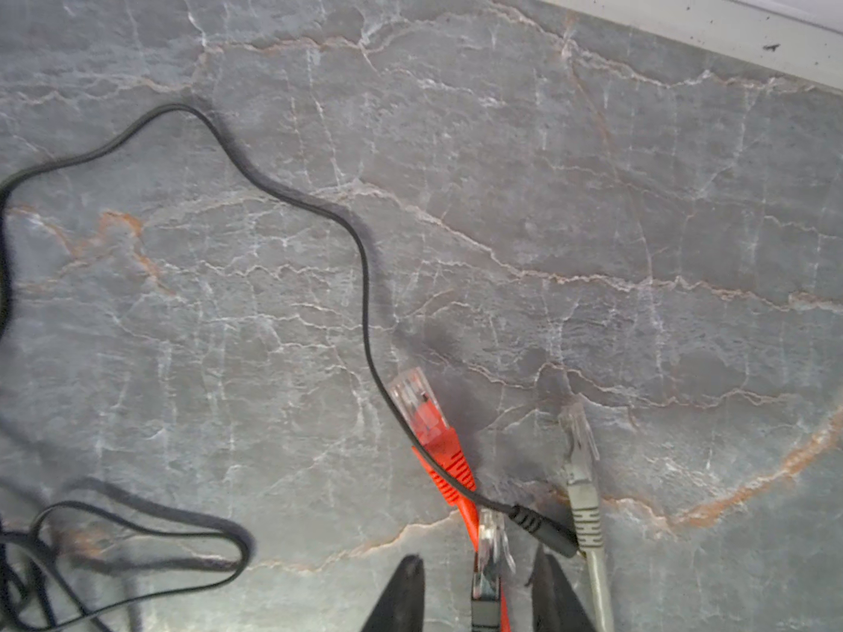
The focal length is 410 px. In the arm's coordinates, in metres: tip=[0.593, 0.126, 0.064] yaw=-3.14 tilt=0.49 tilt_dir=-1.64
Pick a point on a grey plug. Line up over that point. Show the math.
Grey plug: at (580, 450)
Spot straight below the gripper: (467, 509)
Offset right in the image ≈ 0.039 m
Offset up in the image ≈ 0.018 m
Image right, in the arm's axes = (cos(yaw), sin(yaw)) = (cos(-3.14), sin(-3.14)) = (-1.000, -0.002)
Image up, in the arm's axes = (-sin(yaw), cos(yaw)) = (0.002, -1.000)
Move = offset right * image right + offset up * image up = 0.039 * (-1.000, -0.002) + 0.018 * (0.002, -1.000) = (-0.039, -0.018) m
New position = tip + move = (0.593, 0.126) + (-0.039, -0.018) = (0.554, 0.108) m
Distance to move = sqrt((-0.039)^2 + (-0.018)^2) = 0.043 m
Lined up before the move (within 0.02 m)? 0.043 >= 0.02, so no
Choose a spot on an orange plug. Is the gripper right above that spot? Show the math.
Orange plug: at (424, 413)
Spot straight below the gripper: (467, 509)
Offset right in the image ≈ -0.014 m
Offset up in the image ≈ 0.030 m
Image right, in the arm's axes = (cos(yaw), sin(yaw)) = (cos(-3.14), sin(-3.14)) = (-1.000, -0.002)
Image up, in the arm's axes = (-sin(yaw), cos(yaw)) = (0.002, -1.000)
Move = offset right * image right + offset up * image up = -0.014 * (-1.000, -0.002) + 0.030 * (0.002, -1.000) = (0.014, -0.030) m
New position = tip + move = (0.593, 0.126) + (0.014, -0.030) = (0.607, 0.096) m
Distance to move = sqrt(0.014^2 + (-0.030)^2) = 0.033 m
Lined up (within 0.02 m)? 0.033 >= 0.02, so no
